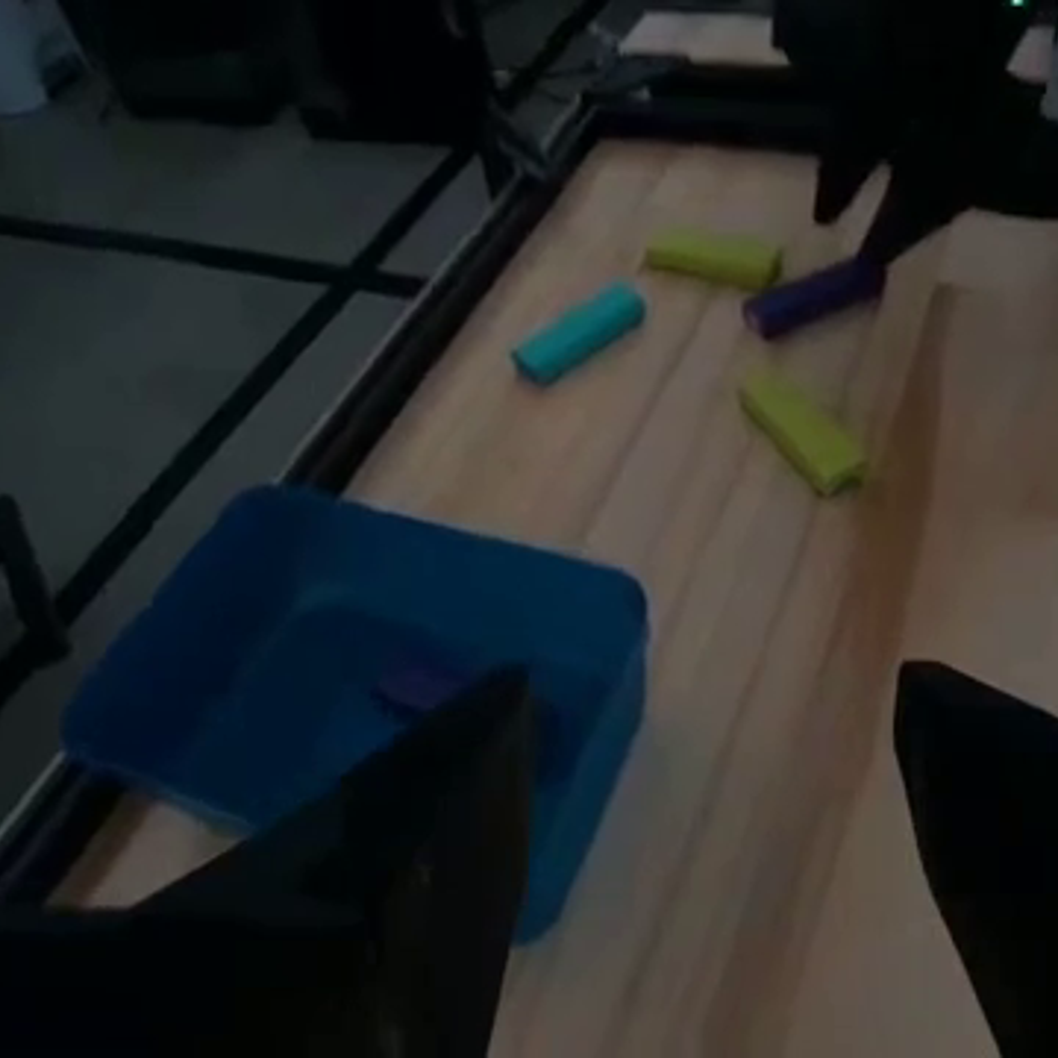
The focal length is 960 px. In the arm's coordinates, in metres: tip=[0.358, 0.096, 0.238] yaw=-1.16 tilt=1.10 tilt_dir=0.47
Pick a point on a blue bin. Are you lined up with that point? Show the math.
Blue bin: pixel (348, 692)
Going straight down, the gripper lands: below the image
Offset right in the image ≈ -0.155 m
Offset up in the image ≈ 0.163 m
Image right, in the arm's axes = (cos(yaw), sin(yaw)) = (cos(-1.16), sin(-1.16)) = (0.399, -0.917)
Image up, in the arm's axes = (-sin(yaw), cos(yaw)) = (0.917, 0.399)
Move = offset right * image right + offset up * image up = -0.155 * (0.399, -0.917) + 0.163 * (0.917, 0.399) = (0.088, 0.207) m
New position = tip + move = (0.358, 0.096) + (0.088, 0.207) = (0.446, 0.303) m
Distance to move = sqrt(0.088^2 + 0.207^2) = 0.225 m
Lined up (within 0.02 m)? 0.225 >= 0.02, so no
